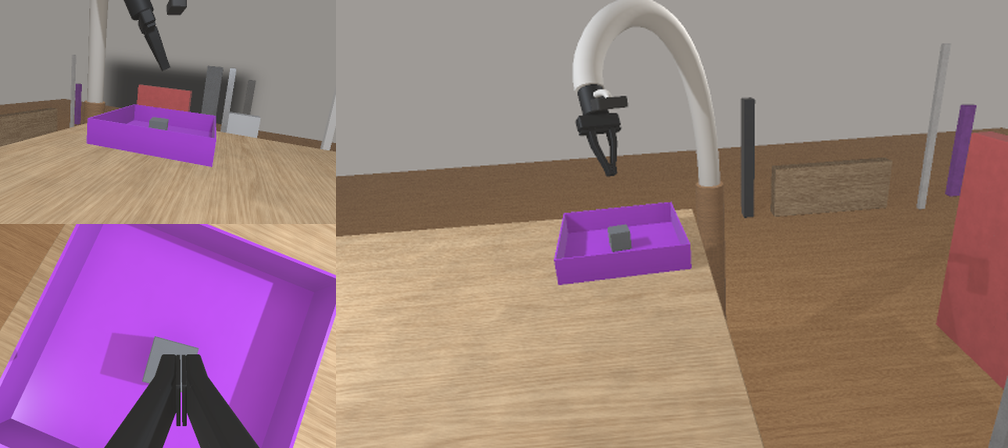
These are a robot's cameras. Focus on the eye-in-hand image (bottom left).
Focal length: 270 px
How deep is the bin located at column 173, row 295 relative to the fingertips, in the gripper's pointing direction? around 19.2 cm
